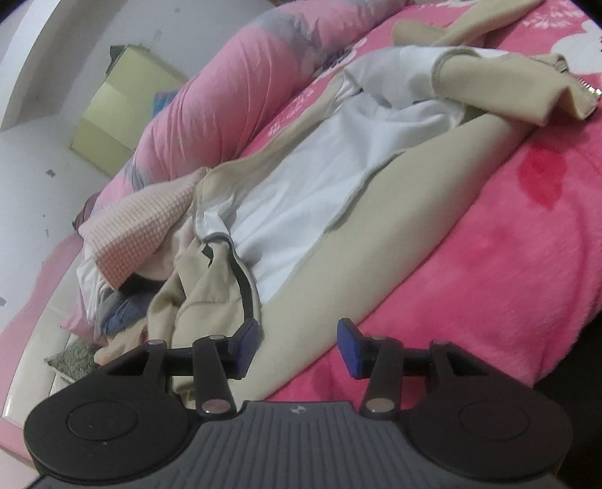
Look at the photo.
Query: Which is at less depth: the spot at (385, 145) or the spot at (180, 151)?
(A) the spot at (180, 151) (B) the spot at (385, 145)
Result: (B) the spot at (385, 145)
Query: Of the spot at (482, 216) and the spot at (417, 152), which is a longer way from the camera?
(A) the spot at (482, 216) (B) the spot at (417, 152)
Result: (B) the spot at (417, 152)
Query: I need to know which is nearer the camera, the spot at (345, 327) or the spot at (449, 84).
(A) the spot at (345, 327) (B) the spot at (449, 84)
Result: (A) the spot at (345, 327)
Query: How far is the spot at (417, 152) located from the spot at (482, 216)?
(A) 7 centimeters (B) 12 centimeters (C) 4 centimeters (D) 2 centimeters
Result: (A) 7 centimeters
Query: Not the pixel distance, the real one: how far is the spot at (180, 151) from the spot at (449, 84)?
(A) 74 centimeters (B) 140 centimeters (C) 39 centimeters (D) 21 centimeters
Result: (A) 74 centimeters
